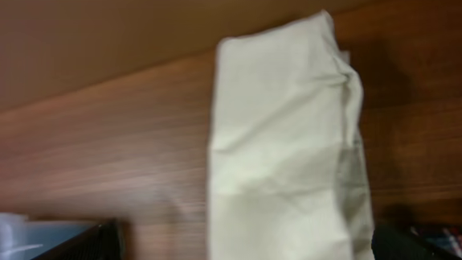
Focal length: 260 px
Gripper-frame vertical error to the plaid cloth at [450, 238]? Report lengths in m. The TCP, moving up or down in the tool frame to center on the plaid cloth at [450, 238], needs to go 0.112 m down.
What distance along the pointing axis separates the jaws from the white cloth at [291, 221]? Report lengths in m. 0.129 m along the approach axis.
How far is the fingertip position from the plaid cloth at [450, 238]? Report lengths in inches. 9.3 in in a straight line.
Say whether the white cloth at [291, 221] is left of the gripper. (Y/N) N
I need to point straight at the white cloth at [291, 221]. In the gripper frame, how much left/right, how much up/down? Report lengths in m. Move the gripper 0.036 m right and 0.113 m down.
